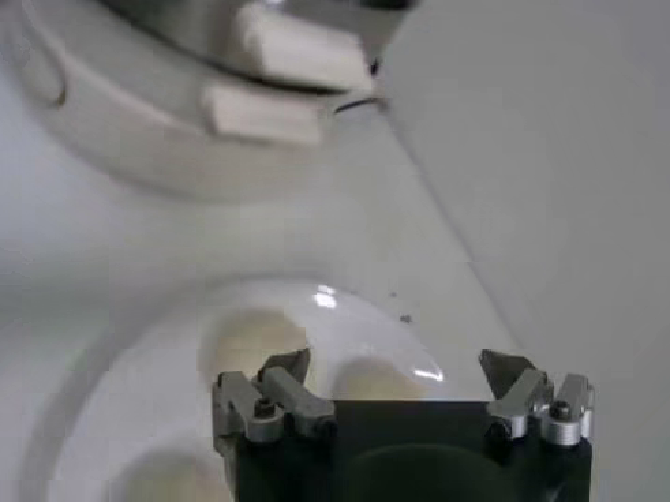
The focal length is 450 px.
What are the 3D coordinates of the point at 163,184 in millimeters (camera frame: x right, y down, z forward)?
(-140, -54, 382)

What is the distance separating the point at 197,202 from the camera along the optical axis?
1.276 ft

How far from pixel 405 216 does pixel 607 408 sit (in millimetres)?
293

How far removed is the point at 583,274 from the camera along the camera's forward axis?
450 mm

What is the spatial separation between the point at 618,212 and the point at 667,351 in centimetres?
13.8

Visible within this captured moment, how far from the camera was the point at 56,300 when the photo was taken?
31.1 centimetres

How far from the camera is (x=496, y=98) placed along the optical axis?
20.75 inches

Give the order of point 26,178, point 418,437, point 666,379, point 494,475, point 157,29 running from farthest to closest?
point 666,379
point 26,178
point 157,29
point 418,437
point 494,475

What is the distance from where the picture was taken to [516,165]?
1.686 feet

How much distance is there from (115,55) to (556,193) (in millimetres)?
428

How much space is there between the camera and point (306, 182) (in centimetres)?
45.4

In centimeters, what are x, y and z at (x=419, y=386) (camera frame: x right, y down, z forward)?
(7.7, 12.3, 39.8)

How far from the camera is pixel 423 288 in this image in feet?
1.518

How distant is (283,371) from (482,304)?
14.29 inches

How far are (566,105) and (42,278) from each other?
49.7cm

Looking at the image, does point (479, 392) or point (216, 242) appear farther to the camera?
point (479, 392)

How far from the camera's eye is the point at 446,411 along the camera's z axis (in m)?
0.157

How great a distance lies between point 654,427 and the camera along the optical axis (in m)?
0.395

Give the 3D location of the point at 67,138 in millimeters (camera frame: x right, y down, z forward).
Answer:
(-205, -87, 364)

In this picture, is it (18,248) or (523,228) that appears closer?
(18,248)

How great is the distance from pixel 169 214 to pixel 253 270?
0.080m

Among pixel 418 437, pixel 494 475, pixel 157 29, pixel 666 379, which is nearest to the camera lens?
pixel 494 475

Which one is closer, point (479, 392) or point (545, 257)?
point (479, 392)
